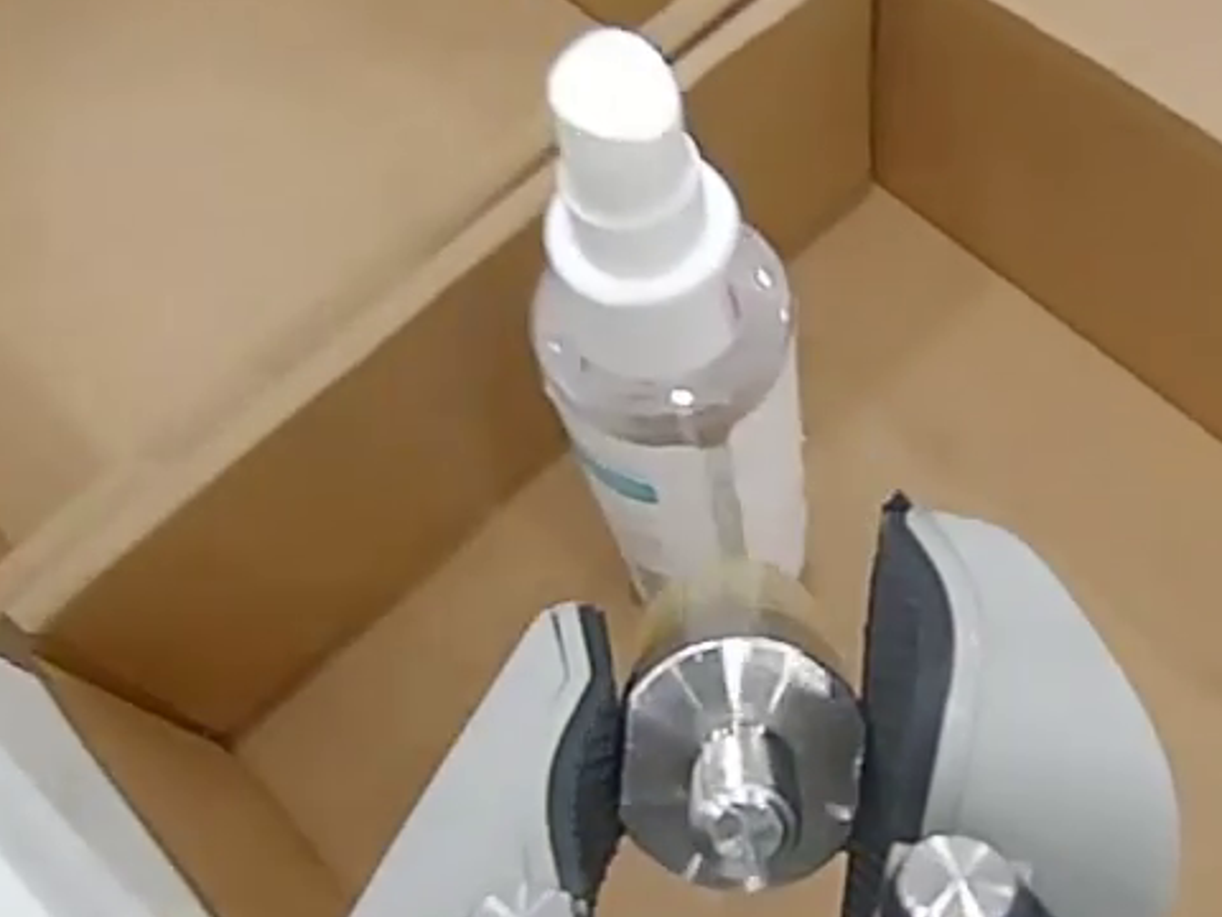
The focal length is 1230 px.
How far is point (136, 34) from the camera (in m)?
0.340
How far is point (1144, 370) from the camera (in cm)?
27.3
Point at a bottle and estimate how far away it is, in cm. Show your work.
Position in the image: (660, 312)
Endpoints: (532, 320), (791, 303)
Apparent size = sqrt((791 - 532)^2 + (320 - 303)^2) = 260 px
Actual size ≈ 3.7 cm
Depth = focal length * actual size / apparent size = 1230 * 3.7 / 260 = 17.5 cm
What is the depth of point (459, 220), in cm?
22.8
